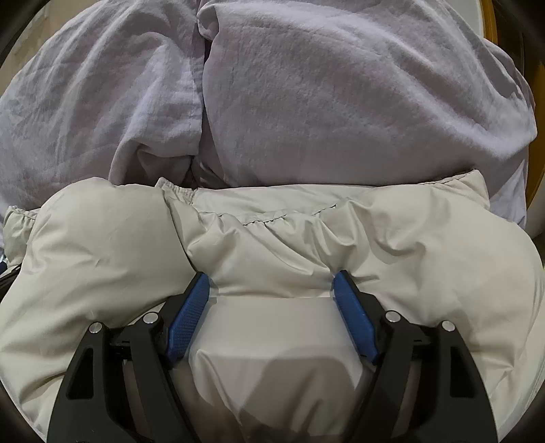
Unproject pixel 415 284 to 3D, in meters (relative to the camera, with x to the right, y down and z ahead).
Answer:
(0.071, 0.031, 0.084)

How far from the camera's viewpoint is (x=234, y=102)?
12.9 cm

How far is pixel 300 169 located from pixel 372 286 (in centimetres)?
9.2

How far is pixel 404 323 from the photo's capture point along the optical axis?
2.53 inches

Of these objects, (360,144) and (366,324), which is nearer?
(366,324)

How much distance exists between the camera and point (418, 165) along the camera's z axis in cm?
12.3

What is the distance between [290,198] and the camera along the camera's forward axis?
14.0 cm

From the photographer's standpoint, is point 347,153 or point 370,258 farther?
point 347,153

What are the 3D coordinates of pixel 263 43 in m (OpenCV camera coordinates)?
(-0.006, -0.112, 0.097)

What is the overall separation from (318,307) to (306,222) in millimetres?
47

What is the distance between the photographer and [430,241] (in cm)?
8.5

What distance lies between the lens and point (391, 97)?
9.9cm

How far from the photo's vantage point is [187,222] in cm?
12.0

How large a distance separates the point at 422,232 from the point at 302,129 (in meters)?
0.095

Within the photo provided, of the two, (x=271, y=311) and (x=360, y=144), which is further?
(x=360, y=144)

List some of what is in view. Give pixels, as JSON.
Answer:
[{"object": "jacket", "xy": [102, 238]}]

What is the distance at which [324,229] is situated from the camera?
111 millimetres

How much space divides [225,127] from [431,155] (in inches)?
6.16
